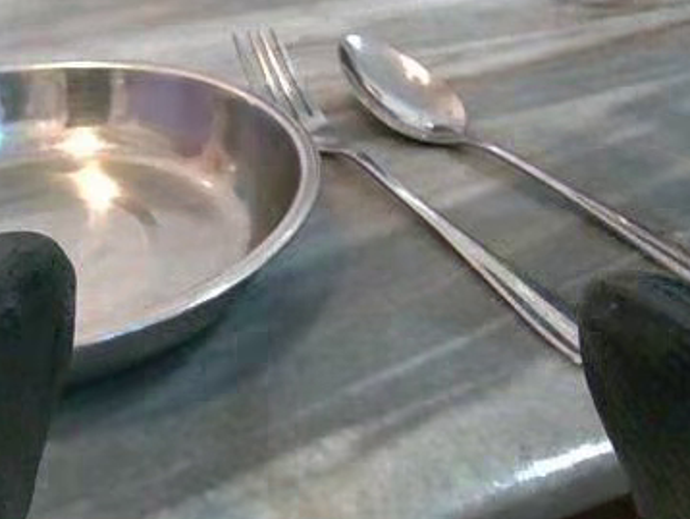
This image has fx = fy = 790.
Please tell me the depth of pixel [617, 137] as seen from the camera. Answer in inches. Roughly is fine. Depth: 12 in.
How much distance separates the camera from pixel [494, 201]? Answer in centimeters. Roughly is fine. 26 cm, roughly.
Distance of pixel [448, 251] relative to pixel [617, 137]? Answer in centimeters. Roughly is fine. Approximately 11 cm.
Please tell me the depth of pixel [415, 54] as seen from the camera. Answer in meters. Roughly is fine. Pixel [415, 54] sits about 0.37 m away.
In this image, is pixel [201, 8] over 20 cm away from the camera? Yes.
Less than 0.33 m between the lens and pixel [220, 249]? Yes.
